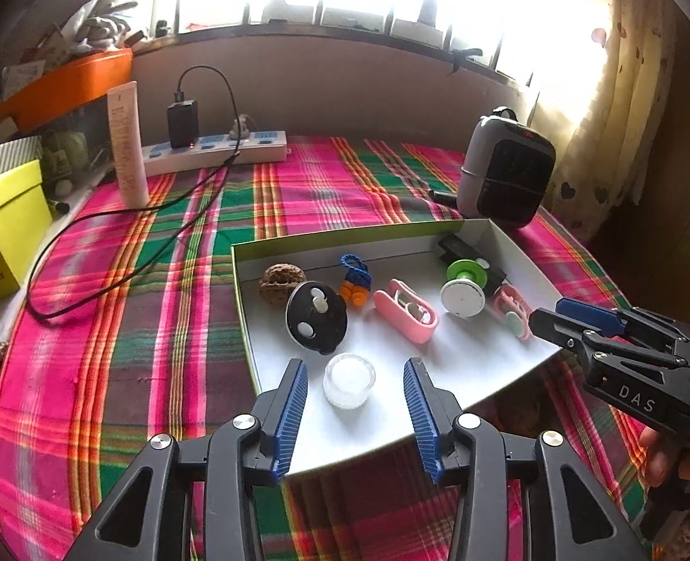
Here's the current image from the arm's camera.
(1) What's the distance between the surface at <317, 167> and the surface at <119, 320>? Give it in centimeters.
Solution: 30.3 cm
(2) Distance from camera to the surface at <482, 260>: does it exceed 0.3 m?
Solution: No
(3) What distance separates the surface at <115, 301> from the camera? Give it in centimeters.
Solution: 17.5 cm
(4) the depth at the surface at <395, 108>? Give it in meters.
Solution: 0.523 m
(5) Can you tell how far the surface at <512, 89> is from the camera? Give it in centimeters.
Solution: 51.8 cm
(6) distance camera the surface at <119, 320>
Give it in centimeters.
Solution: 16.5 cm
